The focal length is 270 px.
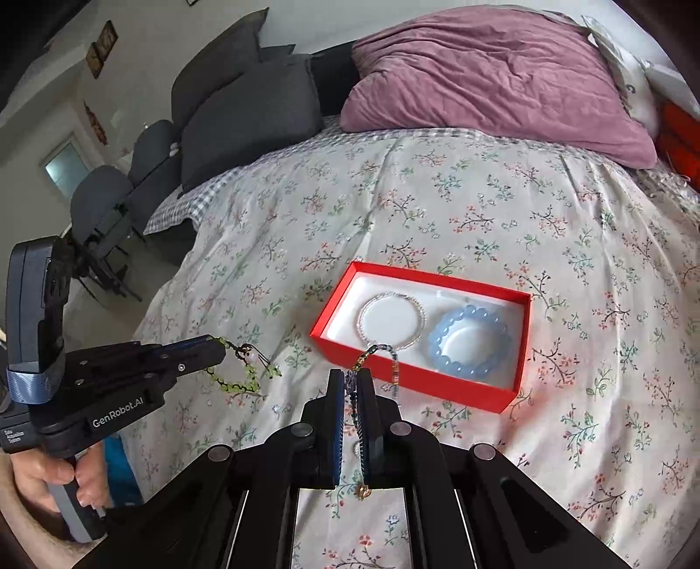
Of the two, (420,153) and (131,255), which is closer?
(420,153)

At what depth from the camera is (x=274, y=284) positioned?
0.370m

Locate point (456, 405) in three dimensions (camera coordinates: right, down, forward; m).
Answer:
(0.093, 0.086, 0.215)

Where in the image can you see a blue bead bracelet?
(470,342)

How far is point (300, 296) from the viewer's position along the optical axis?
338mm

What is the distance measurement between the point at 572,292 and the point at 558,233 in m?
0.096

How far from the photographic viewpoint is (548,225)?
0.276 meters

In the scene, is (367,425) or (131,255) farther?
(131,255)

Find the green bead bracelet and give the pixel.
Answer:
(239, 372)

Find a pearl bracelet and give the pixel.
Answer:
(390, 322)

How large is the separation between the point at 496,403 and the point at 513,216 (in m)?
0.254

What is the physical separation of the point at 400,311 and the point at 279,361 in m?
0.141

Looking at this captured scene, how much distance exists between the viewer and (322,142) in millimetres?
617

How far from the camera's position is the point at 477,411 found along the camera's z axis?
0.205 m

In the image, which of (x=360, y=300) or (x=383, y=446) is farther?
(x=360, y=300)

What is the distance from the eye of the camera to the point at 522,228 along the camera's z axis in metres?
0.290

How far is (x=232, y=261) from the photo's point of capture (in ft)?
1.575

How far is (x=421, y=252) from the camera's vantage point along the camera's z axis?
319mm

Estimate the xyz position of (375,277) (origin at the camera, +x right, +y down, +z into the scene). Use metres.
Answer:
(0.025, -0.032, 0.273)

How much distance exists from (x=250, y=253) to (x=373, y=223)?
0.227 meters
